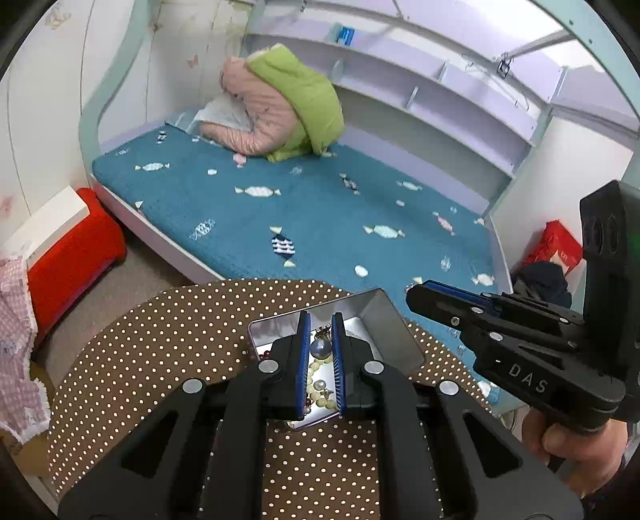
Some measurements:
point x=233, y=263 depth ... 25in
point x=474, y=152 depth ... 42in
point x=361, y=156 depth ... 55in
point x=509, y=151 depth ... 39in
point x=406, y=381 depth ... 3in
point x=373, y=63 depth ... 40in
